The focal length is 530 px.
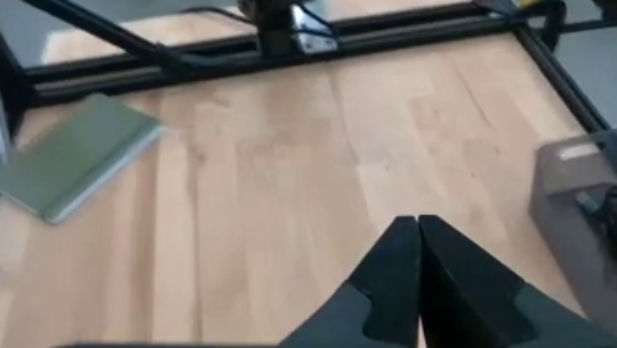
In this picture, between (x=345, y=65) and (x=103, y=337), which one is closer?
(x=103, y=337)

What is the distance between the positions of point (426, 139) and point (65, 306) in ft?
1.440

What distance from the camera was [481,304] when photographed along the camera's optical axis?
66 millimetres

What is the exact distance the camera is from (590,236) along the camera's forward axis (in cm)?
52.7

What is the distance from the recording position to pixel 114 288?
56.2cm

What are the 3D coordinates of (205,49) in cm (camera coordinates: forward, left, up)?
(78.4, 15.0, 18.4)

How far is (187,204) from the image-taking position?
0.623m

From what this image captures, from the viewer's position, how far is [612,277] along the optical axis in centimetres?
49.8

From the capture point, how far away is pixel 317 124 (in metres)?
0.689

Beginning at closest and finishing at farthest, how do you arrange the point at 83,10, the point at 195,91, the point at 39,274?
the point at 39,274
the point at 83,10
the point at 195,91

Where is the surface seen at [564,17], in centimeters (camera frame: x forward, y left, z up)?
(76.7, -39.9, 24.4)

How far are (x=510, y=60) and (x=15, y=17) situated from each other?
8.149ft

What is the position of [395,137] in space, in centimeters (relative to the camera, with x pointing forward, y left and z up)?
(66.0, -11.2, 4.7)

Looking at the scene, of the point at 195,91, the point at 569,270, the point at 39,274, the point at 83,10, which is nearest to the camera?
the point at 569,270

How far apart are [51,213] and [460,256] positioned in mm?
624

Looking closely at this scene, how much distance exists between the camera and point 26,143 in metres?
0.714

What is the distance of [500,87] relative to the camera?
0.703 m

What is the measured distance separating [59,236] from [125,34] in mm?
268

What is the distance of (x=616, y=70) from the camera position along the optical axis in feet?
6.424

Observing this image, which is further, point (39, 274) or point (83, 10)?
point (83, 10)

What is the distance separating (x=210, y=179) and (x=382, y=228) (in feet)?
0.712

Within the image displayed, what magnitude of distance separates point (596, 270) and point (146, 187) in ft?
1.629

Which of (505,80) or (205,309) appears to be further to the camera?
(505,80)
